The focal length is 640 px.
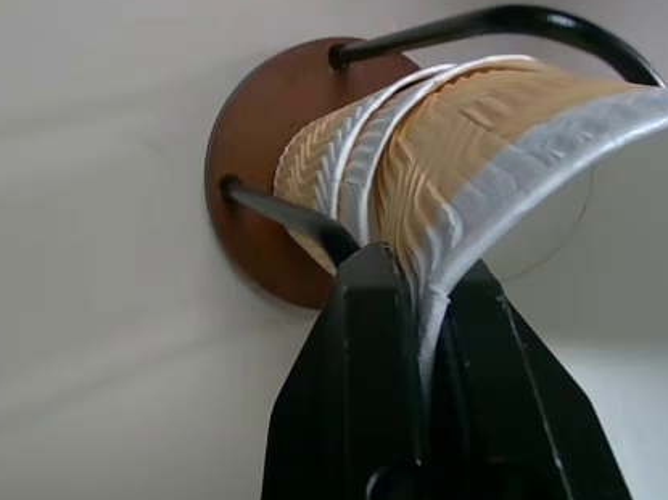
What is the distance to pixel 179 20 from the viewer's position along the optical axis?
0.744 ft

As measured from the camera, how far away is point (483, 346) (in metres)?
0.07

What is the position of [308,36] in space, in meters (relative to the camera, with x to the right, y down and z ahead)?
(-0.010, -0.085, 0.247)

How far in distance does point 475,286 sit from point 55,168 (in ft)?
0.61

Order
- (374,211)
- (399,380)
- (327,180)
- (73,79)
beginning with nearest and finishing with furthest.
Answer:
(399,380), (374,211), (327,180), (73,79)

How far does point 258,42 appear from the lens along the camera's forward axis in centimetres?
23.9

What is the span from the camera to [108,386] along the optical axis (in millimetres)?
241

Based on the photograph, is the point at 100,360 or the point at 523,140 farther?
the point at 100,360

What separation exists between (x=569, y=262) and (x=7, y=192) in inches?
7.13

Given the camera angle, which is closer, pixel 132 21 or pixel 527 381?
pixel 527 381

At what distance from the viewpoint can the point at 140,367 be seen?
244 millimetres

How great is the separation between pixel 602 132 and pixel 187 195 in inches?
7.43

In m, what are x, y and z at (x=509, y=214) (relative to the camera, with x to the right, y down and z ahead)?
(0.019, -0.004, 0.071)

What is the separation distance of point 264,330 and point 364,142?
0.14m

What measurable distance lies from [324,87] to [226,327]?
102 millimetres

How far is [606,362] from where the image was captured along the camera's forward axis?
0.411 feet

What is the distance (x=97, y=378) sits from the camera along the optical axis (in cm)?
23.9

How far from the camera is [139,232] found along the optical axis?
0.771 ft

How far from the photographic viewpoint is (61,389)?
235 millimetres

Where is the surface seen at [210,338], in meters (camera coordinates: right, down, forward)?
(-0.049, 0.034, 0.253)

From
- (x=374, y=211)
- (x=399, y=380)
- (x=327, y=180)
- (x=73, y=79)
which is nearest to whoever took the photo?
(x=399, y=380)

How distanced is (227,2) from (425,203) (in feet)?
0.59

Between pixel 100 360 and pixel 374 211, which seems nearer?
pixel 374 211
